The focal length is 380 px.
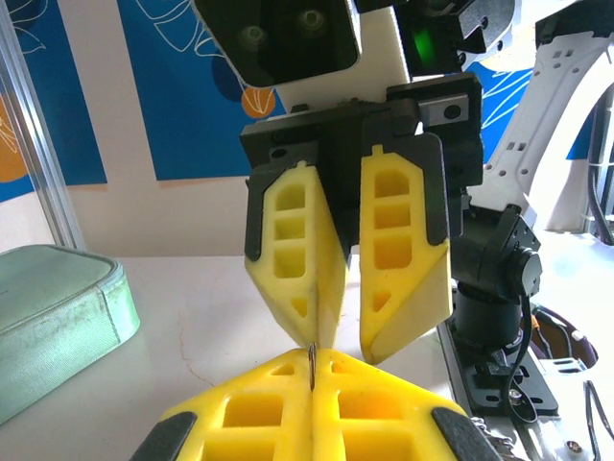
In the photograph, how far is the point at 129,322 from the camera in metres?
0.466

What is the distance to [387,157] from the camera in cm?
12.2

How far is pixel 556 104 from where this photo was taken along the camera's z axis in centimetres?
32.1

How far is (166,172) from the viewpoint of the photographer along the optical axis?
2.426ft

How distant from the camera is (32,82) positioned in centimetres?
71.5

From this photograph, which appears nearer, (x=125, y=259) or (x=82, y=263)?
(x=82, y=263)

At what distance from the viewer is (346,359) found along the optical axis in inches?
3.29

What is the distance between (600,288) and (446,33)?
44.3 centimetres

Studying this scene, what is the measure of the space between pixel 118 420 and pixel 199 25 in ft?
1.966

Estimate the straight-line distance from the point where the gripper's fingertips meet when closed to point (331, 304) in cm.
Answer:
3.6

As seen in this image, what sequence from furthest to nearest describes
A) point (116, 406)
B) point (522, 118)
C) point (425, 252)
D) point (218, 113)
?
point (218, 113) > point (116, 406) > point (522, 118) > point (425, 252)

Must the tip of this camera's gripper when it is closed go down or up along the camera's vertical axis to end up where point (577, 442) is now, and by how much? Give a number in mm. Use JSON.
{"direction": "down", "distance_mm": 129}

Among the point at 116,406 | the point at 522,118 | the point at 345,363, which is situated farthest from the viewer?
the point at 116,406

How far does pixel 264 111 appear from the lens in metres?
0.669

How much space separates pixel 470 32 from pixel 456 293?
0.956ft

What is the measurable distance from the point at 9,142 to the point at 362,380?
876 mm

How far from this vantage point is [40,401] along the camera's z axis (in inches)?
14.97

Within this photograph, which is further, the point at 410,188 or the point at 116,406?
the point at 116,406

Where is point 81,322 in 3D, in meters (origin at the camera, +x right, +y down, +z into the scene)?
(-0.248, 0.101, 0.409)

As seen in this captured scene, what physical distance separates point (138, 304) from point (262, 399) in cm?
53.6

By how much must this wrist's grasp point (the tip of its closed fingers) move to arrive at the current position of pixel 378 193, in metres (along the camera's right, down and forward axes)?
(0.021, -0.046, 0.027)

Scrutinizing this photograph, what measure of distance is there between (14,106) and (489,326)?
2.850 feet

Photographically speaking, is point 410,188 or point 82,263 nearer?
point 410,188

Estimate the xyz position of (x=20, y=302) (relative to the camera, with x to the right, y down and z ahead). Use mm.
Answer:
(-307, 77, 399)

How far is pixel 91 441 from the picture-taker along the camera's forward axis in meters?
0.331

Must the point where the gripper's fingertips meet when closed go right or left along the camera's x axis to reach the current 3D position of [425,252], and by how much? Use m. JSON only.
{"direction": "right", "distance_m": 0.031}

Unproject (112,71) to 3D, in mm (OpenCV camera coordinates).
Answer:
(-357, -290, 686)
